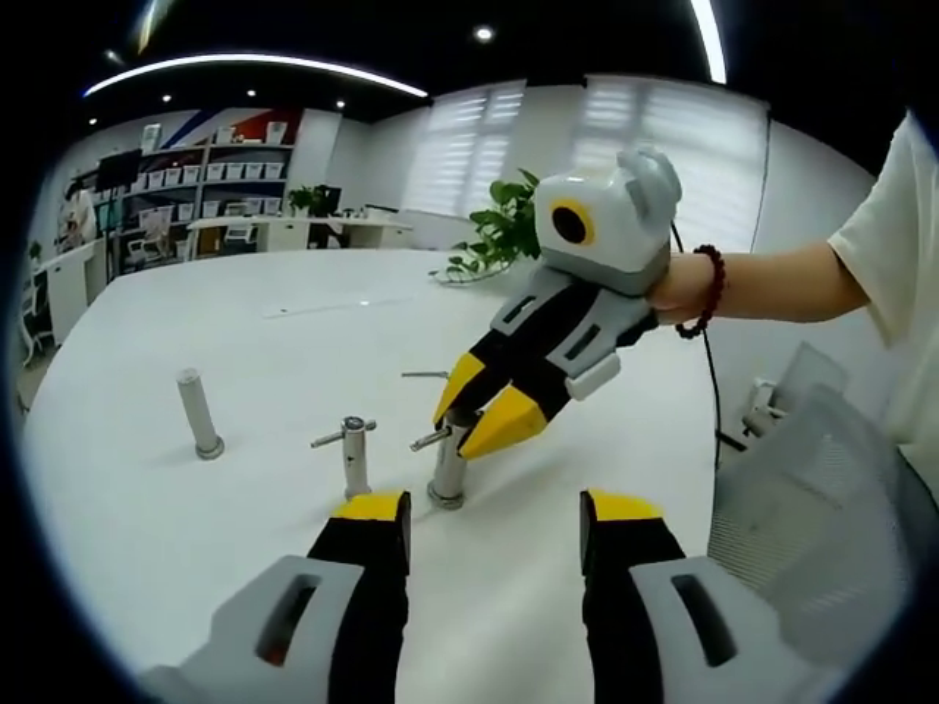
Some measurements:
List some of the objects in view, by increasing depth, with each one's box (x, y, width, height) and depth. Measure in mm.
- green potted plant: [430, 169, 110, 114]; 772 mm
- white desk: [188, 216, 224, 42]; 2100 mm
- white window blind: [403, 82, 121, 135]; 3051 mm
- white storage box: [264, 163, 19, 17]; 3195 mm

